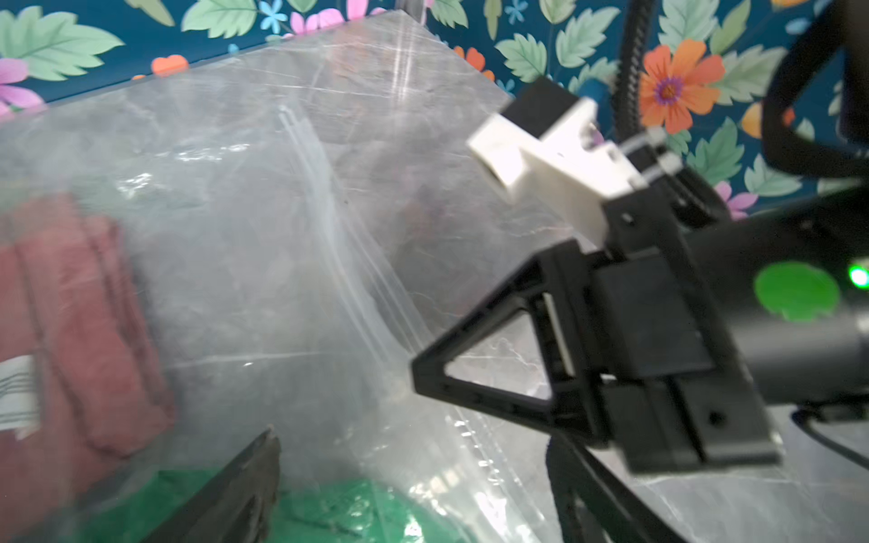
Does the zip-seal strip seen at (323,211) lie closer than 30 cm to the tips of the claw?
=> Yes.
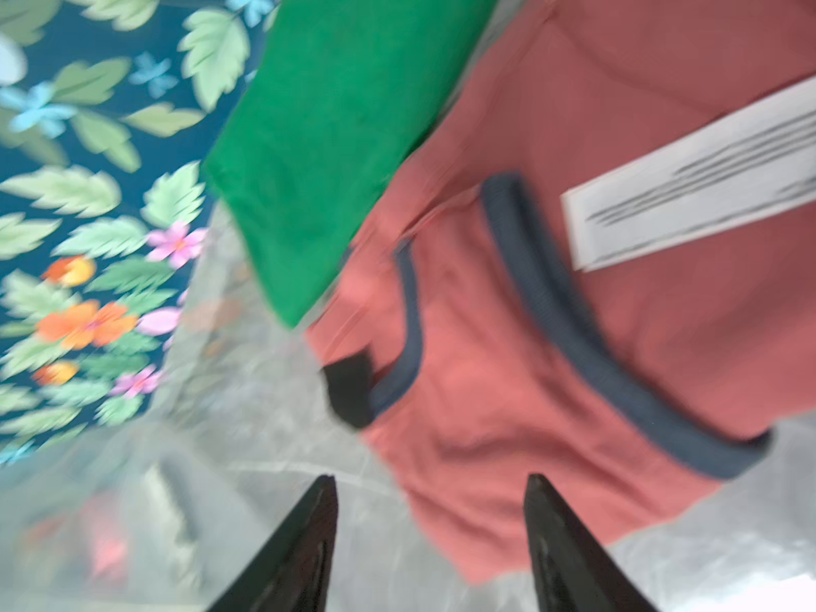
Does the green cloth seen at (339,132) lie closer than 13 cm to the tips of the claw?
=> No.
